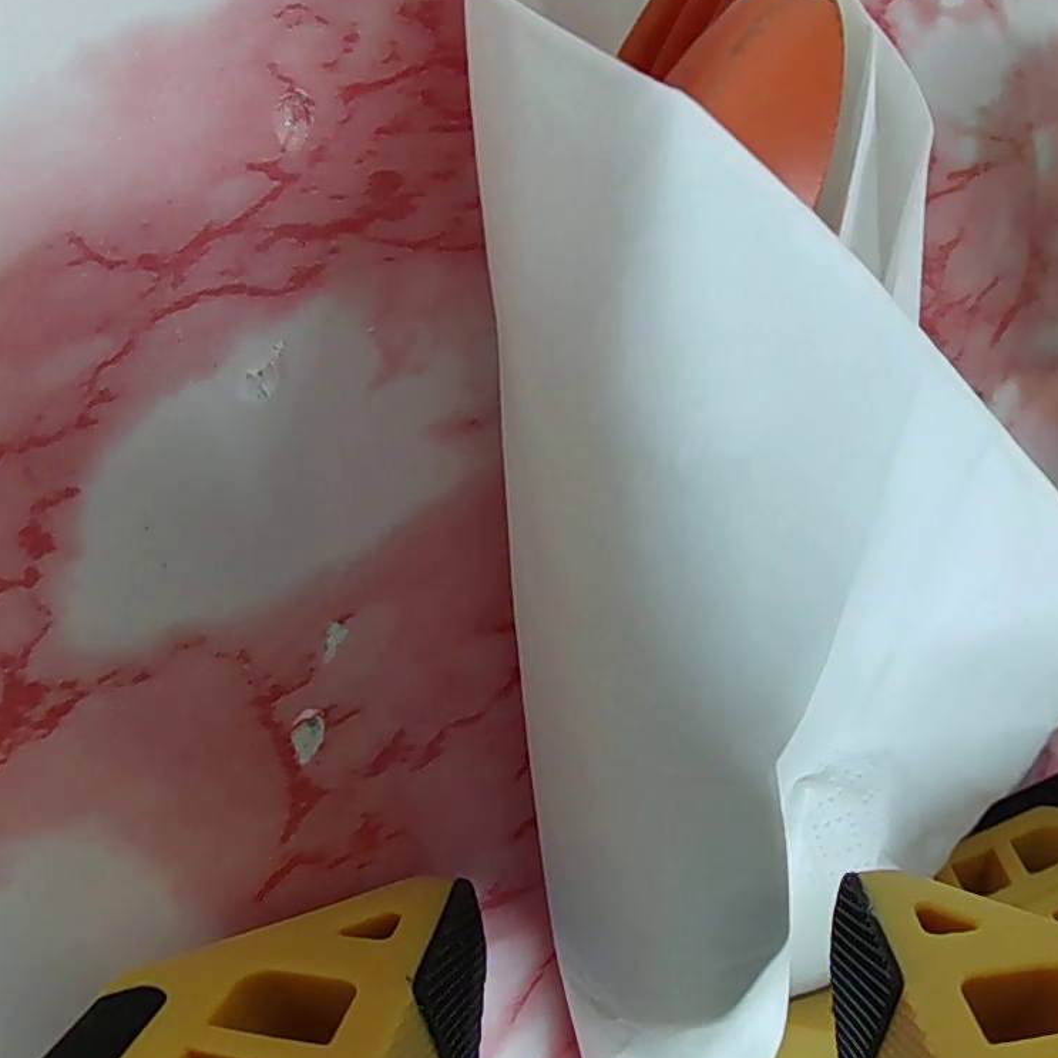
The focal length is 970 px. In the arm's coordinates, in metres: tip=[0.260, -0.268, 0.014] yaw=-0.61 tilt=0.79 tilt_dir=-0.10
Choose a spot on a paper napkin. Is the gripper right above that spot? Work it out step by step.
Paper napkin: at (681, 504)
Going straight down, the gripper lands at: (603, 882)
Offset right in the image ~ -0.007 m (measured parallel to the ground, though from here the point appears right of the landing spot)
Offset up in the image ~ 0.043 m
Image right, in the arm's axes = (cos(yaw), sin(yaw)) = (cos(-0.61), sin(-0.61)) = (0.820, -0.573)
Image up, in the arm's axes = (-sin(yaw), cos(yaw)) = (0.573, 0.820)
Move = offset right * image right + offset up * image up = -0.007 * (0.820, -0.573) + 0.043 * (0.573, 0.820) = (0.019, 0.039) m
Target = tip + move = (0.260, -0.268) + (0.019, 0.039) = (0.279, -0.229) m
Distance to move = sqrt(0.019**2 + 0.039**2) = 0.043 m
Lined up (within 0.02 m)? 0.043 >= 0.02, so no
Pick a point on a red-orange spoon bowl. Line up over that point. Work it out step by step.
Red-orange spoon bowl: at (771, 71)
Going straight down, the gripper lands at: (603, 882)
Offset right in the image ~ 0.006 m
Offset up in the image ~ 0.077 m
Image right, in the arm's axes = (cos(yaw), sin(yaw)) = (cos(-0.61), sin(-0.61)) = (0.820, -0.573)
Image up, in the arm's axes = (-sin(yaw), cos(yaw)) = (0.573, 0.820)
Move = offset right * image right + offset up * image up = 0.006 * (0.820, -0.573) + 0.077 * (0.573, 0.820) = (0.049, 0.060) m
Target = tip + move = (0.260, -0.268) + (0.049, 0.060) = (0.309, -0.208) m
Distance to move = sqrt(0.049**2 + 0.060**2) = 0.077 m
Lined up before moving (within 0.02 m)? 0.077 >= 0.02, so no
